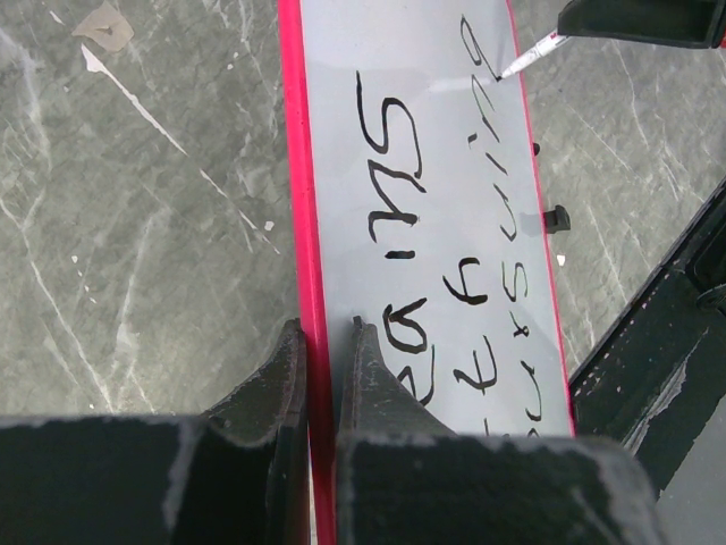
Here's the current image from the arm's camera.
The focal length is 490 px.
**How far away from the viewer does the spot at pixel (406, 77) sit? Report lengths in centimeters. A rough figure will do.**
It's roughly 21 cm from the lens.

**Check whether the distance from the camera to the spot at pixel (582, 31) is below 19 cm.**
no

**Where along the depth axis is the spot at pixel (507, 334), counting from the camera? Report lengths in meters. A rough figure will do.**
About 0.27 m.

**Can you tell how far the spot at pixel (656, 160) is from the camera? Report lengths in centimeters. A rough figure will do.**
It's about 46 cm away.

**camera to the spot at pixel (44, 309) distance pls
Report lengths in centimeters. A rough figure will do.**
It's roughly 30 cm from the lens.

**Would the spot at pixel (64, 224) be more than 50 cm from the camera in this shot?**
no

